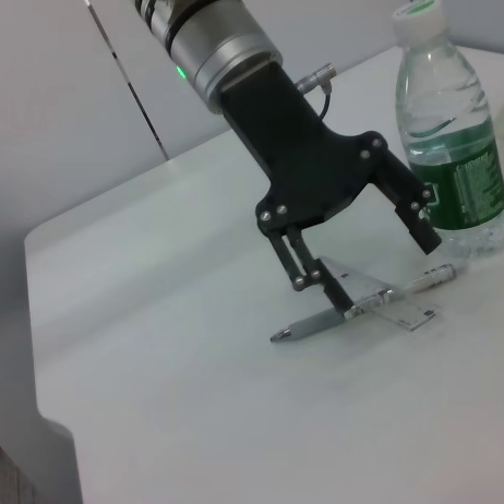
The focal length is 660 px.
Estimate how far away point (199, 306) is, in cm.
55.4
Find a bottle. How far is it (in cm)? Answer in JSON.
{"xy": [443, 111], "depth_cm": 42.0}
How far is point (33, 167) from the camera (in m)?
0.824
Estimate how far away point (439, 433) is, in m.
0.362
